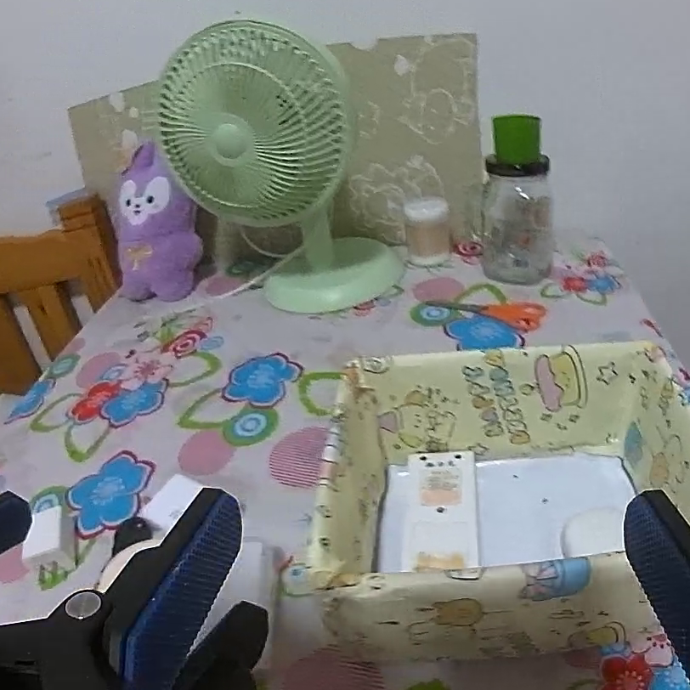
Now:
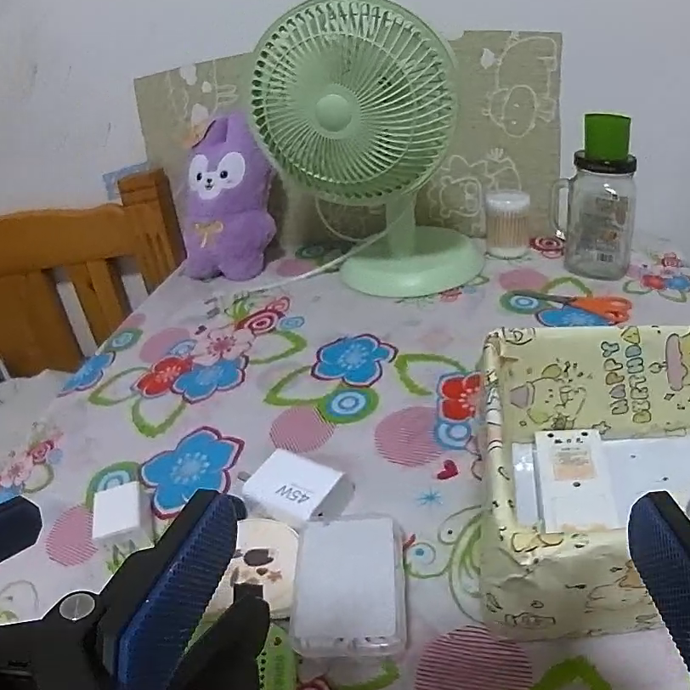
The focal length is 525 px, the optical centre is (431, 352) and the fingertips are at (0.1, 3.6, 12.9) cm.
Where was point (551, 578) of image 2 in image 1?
[358, 614]
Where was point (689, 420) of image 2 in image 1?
[574, 439]
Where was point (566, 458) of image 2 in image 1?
[435, 482]
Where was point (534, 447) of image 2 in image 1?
[406, 470]
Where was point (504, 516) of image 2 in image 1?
[315, 554]
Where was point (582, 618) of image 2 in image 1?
[417, 648]
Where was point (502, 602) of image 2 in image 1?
[337, 629]
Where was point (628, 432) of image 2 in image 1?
[508, 453]
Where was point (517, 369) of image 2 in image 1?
[380, 396]
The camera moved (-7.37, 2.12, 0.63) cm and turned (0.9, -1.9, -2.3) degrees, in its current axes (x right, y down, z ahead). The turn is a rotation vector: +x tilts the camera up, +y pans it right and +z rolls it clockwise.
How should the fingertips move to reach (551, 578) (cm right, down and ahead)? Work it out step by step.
Same point in image 1: (358, 614)
Lens distortion: too large to triangulate
Depth by eye ≈ 18.6 cm
Right of the camera ≈ 4.7 cm
Down from the camera ≈ 8.7 cm
From the fingertips = (right, down, depth) - fingertips = (4.7, 8.7, 18.6) - (0.1, 3.6, 12.9) = (4.6, 5.1, 5.7) cm
If I closed now, would that point be between the fingertips? no
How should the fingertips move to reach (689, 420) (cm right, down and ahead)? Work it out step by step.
Same point in image 1: (574, 439)
Lens distortion: too large to triangulate
Depth by eye ≈ 33.0 cm
Right of the camera ≈ 17.9 cm
Down from the camera ≈ 4.7 cm
From the fingertips = (right, down, depth) - fingertips = (17.9, 4.7, 33.0) - (0.1, 3.6, 12.9) = (17.8, 1.1, 20.1) cm
If I closed now, would that point be between the fingertips? no
